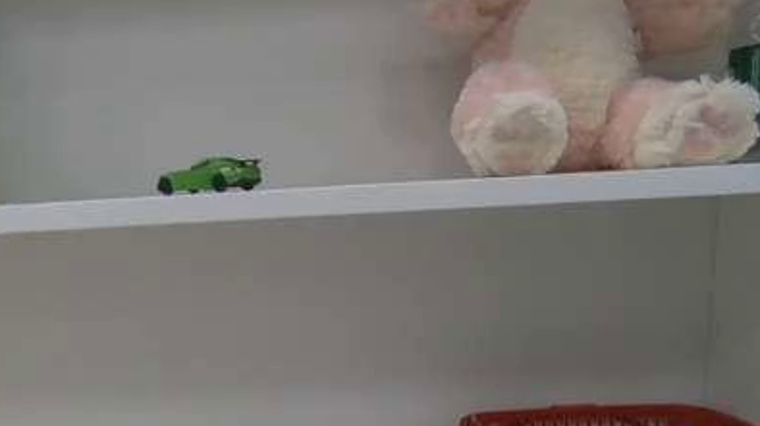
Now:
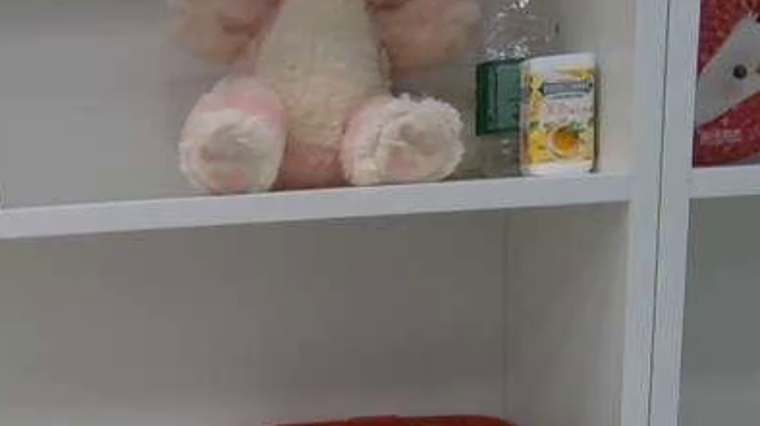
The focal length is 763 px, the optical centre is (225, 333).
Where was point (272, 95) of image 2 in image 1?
[543, 78]
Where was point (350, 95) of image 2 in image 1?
[613, 78]
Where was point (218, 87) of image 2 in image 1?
[485, 70]
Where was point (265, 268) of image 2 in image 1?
[471, 255]
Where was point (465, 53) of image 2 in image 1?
[729, 36]
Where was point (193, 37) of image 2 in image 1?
[445, 20]
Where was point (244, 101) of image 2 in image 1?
[526, 82]
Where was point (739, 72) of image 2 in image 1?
out of view
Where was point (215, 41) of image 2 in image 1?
[468, 23]
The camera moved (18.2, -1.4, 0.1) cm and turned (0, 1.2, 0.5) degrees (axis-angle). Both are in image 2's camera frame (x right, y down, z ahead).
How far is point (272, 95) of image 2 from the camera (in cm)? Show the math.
In image 1: (543, 78)
Lens distortion: small
With the camera's turn undone = (543, 78) rotated by (0, -1.2, -0.5) degrees = (522, 77)
Disparity in x = 522 - 272 = 250 px
Pixels from centre = 522 - 225 = 297 px
Depth = (focal length * move right - pixels from centre * move ahead) / disparity = (763 * 18.2 - 297 * 0.1) / 250 = (13886.6 - 29.7) / 250 = 13856.9 / 250 = 55.4 cm
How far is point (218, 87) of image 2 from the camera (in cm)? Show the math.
In image 1: (485, 70)
Lens distortion: small
With the camera's turn undone = (485, 70) rotated by (0, -1.2, -0.5) degrees = (465, 70)
Disparity in x = 465 - 218 = 247 px
Pixels from centre = 465 - 225 = 240 px
Depth = (focal length * move right - pixels from centre * move ahead) / disparity = (763 * 18.2 - 240 * 0.1) / 247 = (13886.6 - 24) / 247 = 13862.6 / 247 = 56.1 cm
